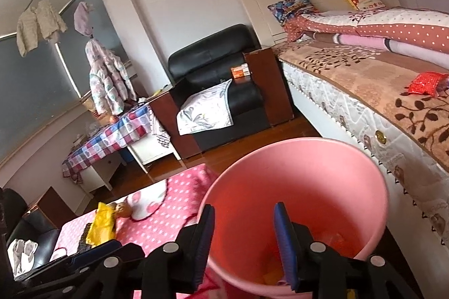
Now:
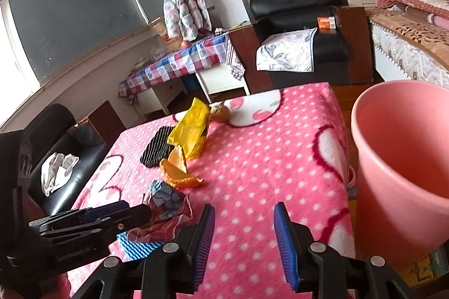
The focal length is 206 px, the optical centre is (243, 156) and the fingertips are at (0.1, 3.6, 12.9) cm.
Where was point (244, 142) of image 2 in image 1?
[139, 235]
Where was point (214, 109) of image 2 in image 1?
[118, 208]
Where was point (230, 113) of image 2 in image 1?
[131, 208]
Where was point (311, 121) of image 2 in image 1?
[182, 211]
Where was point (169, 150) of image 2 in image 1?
[91, 247]
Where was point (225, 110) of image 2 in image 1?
[126, 207]
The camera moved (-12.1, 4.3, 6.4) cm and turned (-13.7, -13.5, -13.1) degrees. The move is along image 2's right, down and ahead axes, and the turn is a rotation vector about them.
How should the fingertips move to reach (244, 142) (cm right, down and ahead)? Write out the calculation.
Same point in image 1: (139, 235)
Lens distortion: too large to triangulate
Estimated depth ≈ 29.8 cm
Right of the camera = (x − centre x) × depth / focal length = (244 − 243) × 29.8 / 206 = 0.1 cm
Down from the camera = (y − centre y) × depth / focal length = (142 − 156) × 29.8 / 206 = -2.0 cm
Offset = (right, down, depth) − fingertips = (0.1, -2.0, 29.8) − (0.1, 3.6, 12.9) = (0.0, -5.6, 16.9) cm
Is that point where the fingertips would close? no
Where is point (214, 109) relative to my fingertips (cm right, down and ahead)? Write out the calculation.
Same point in image 1: (118, 208)
Lens distortion: too large to triangulate
Estimated depth ≈ 34.5 cm
Right of the camera ≈ -5.0 cm
Down from the camera ≈ -8.0 cm
Offset = (right, down, depth) − fingertips = (-5.0, -8.0, 34.5) − (0.1, 3.6, 12.9) = (-5.1, -11.6, 21.6) cm
Is that point where the fingertips would close? no
